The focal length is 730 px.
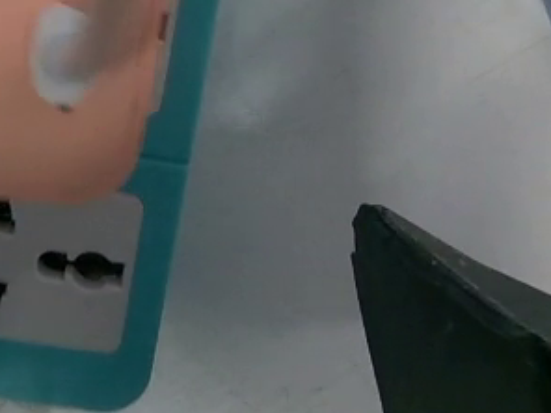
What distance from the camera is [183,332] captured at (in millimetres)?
183

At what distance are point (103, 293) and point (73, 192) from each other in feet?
0.10

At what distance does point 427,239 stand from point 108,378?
6.8 cm

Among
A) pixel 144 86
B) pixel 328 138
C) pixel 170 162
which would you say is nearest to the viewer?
pixel 144 86

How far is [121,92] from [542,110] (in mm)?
110

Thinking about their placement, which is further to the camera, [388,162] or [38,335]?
[388,162]

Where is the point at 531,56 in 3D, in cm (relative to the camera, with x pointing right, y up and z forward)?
(5.9, 3.5, 17.5)

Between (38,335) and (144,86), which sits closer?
(144,86)

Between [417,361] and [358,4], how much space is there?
8.4cm

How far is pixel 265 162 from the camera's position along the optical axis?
0.17 meters

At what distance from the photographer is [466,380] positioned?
0.10 metres

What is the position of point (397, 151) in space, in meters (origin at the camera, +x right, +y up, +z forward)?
(0.028, 0.013, 0.177)

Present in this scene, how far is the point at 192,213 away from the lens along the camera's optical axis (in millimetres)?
174

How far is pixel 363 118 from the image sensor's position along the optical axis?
0.570 ft

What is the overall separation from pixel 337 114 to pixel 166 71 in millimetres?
53

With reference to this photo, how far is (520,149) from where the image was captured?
0.18 metres

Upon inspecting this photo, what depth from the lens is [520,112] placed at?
0.18m

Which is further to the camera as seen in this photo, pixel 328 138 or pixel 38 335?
pixel 328 138

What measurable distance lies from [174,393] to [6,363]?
5.6cm

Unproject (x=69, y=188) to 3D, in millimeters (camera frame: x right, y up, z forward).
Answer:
(-33, 3, 115)

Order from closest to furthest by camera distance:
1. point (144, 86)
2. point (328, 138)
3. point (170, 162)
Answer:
point (144, 86) < point (170, 162) < point (328, 138)

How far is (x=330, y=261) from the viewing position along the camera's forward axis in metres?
0.18

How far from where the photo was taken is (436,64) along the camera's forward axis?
172 millimetres
